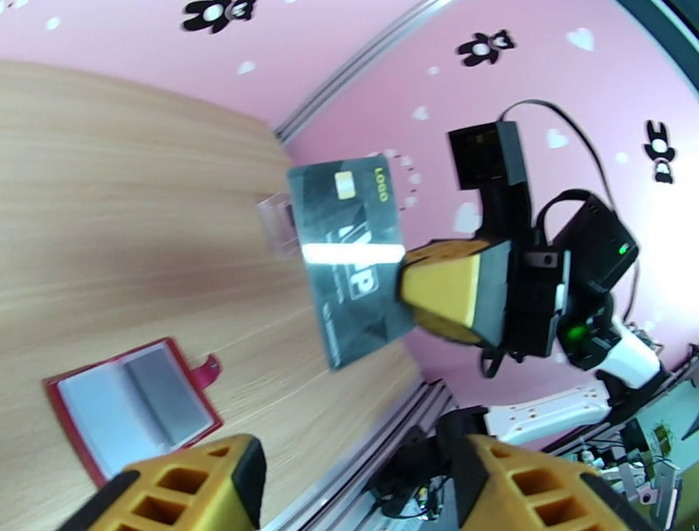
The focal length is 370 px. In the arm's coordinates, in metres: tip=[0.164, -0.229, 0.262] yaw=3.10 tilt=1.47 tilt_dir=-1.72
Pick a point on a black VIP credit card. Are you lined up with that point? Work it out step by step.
Black VIP credit card: at (343, 202)
Where the gripper would land if it went straight down: (123, 513)
Error right in the image ≈ -0.024 m (measured in the arm's xy plane; from this camera angle, the point appears right of the landing spot)
Error up in the image ≈ 0.097 m
Image right, in the arm's axes = (cos(yaw), sin(yaw)) = (cos(3.10), sin(3.10)) = (-0.999, 0.042)
Image up, in the arm's axes = (-sin(yaw), cos(yaw)) = (-0.042, -0.999)
Move = error right × image right + error up × image up = -0.024 × (-0.999, 0.042) + 0.097 × (-0.042, -0.999) = (0.020, -0.098) m
New position = tip + move = (0.164, -0.229) + (0.020, -0.098) = (0.184, -0.327) m
Length of the move = √(0.020² + (-0.098)²) = 0.100 m
Lined up (within 0.02 m)? 0.100 ≥ 0.02, so no
